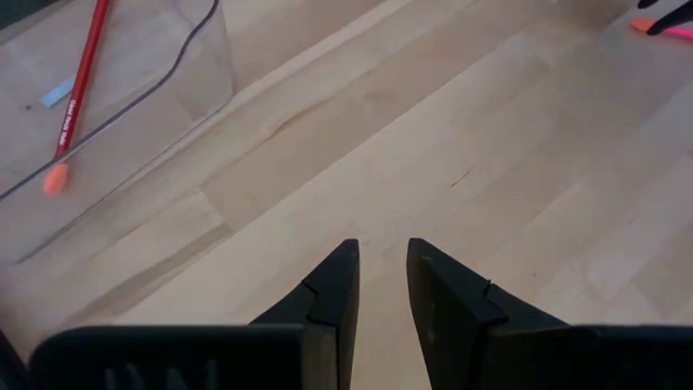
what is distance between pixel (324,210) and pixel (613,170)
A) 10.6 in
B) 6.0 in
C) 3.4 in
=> A
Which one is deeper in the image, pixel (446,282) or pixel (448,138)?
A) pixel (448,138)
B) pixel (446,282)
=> A
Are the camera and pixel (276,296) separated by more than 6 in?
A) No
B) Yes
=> B
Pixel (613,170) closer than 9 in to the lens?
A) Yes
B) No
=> B
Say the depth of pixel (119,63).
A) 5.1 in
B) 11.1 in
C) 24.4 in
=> B
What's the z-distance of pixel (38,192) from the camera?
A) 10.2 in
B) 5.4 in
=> A
